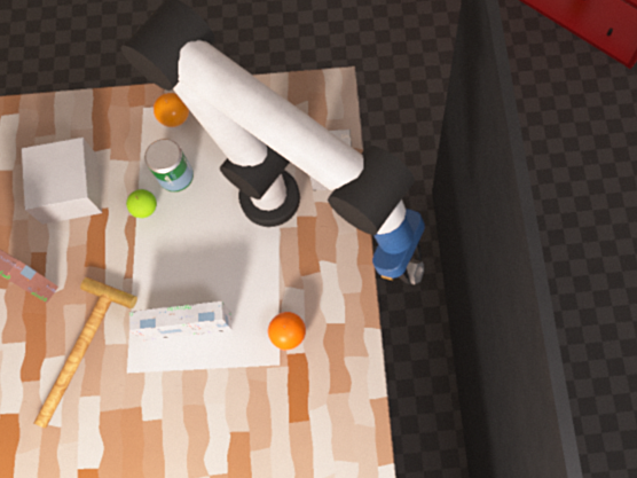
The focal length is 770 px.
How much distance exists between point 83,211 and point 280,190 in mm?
417

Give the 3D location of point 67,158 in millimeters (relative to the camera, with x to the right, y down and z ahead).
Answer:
(-504, -162, 1600)

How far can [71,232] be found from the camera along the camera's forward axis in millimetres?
1639

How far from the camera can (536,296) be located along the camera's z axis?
3.615 feet

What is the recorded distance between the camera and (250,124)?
1.174 m

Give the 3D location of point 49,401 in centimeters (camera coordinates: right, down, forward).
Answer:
(-50.1, 30.5, 150.1)

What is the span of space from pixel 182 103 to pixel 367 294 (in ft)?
1.843

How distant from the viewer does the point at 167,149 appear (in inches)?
61.37

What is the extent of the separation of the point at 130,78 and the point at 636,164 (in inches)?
68.17

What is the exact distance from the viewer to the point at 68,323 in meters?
1.576

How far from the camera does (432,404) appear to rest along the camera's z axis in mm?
2258

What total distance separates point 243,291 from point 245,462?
0.329 m

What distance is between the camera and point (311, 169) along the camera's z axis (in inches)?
46.30

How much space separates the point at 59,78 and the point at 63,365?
4.798 feet

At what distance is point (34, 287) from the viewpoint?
1.523m

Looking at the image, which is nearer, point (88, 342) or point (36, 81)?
point (88, 342)

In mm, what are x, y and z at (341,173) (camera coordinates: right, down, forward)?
(36, -99, 1163)

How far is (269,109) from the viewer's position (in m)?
1.162

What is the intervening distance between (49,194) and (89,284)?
19.6 centimetres

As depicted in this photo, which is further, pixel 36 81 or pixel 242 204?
pixel 36 81
